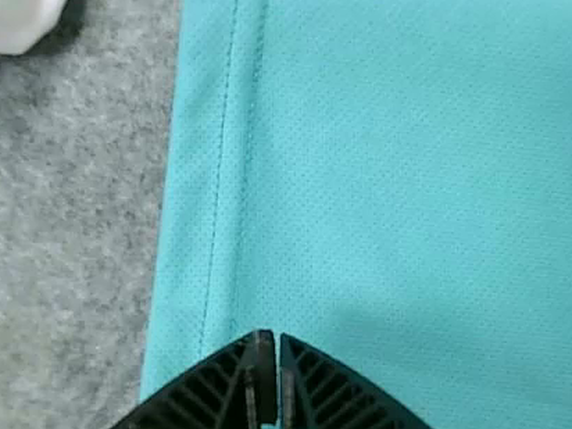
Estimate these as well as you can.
- the stitched hem at <222, 129> depth (from camera): 5.8in
- the stitched hem at <222, 129> ↔ point <118, 111> distance: 1.2in
- point <329, 257> distance to camera: 5.7in
- point <258, 143> to point <93, 47> straight line: 2.0in
- dist point <225, 128> to point <499, 200>: 2.6in
